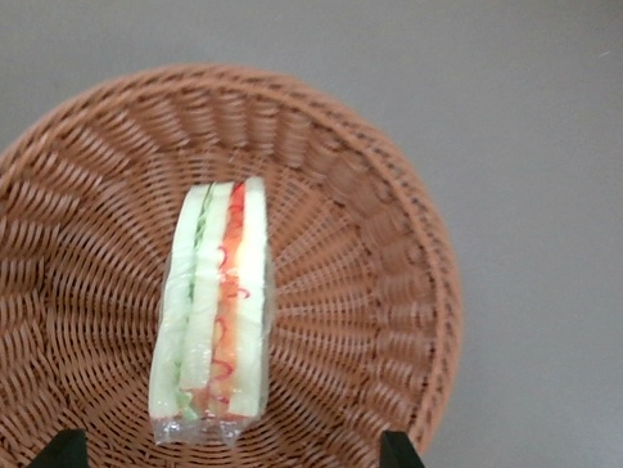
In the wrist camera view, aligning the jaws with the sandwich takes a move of 16 millimeters left and 24 millimeters up.
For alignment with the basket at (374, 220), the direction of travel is right.
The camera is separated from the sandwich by 238 millimeters.
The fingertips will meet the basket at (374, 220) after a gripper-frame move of 75 millimeters right, 64 millimeters up and 157 millimeters forward.
